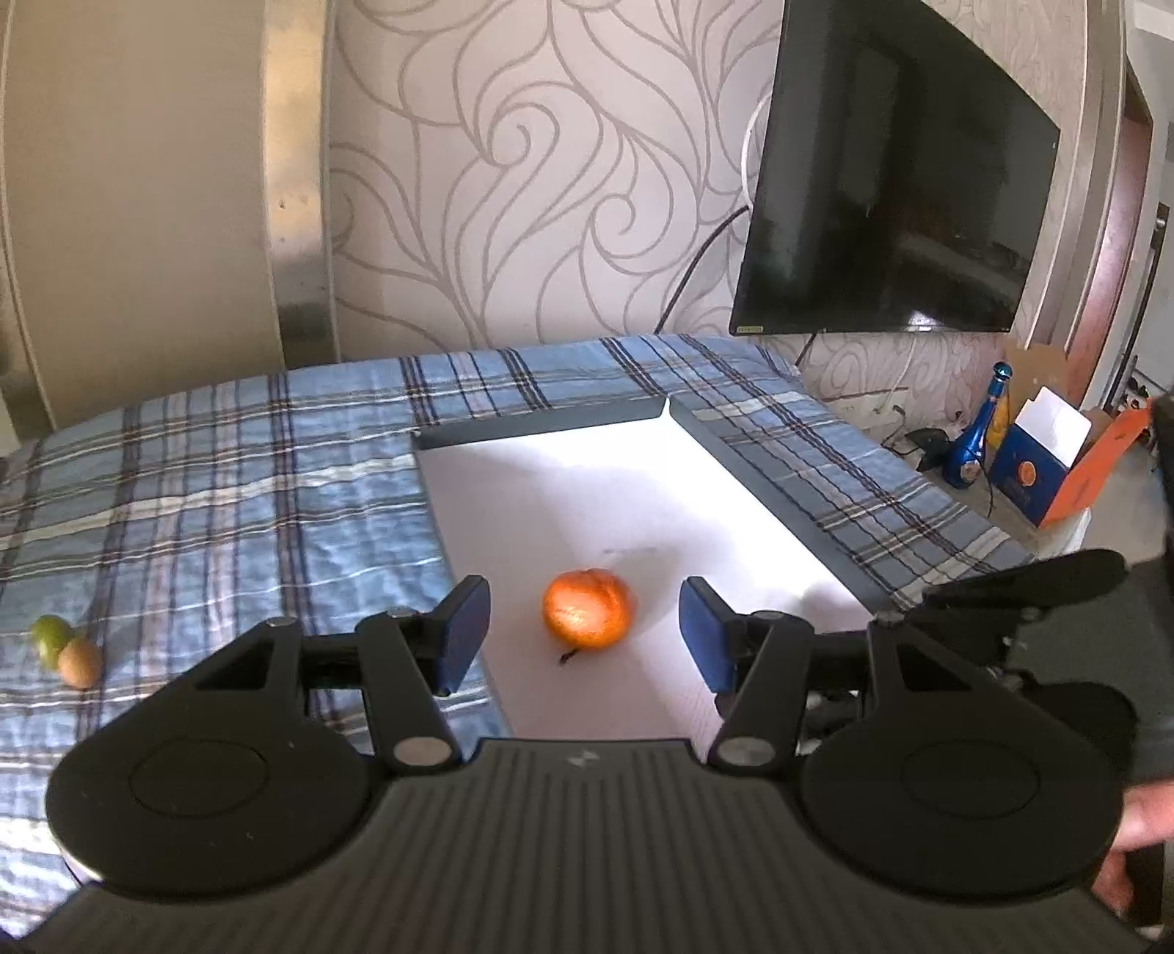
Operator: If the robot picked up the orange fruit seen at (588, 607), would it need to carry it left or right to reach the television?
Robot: right
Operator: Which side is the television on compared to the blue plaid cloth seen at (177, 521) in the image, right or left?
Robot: right
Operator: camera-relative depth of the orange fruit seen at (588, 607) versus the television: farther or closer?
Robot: closer
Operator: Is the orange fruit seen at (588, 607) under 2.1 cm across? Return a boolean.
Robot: false
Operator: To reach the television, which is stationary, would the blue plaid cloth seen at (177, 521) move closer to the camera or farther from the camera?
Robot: farther
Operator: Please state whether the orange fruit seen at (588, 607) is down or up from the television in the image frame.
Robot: down
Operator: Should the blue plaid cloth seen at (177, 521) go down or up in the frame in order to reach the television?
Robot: up
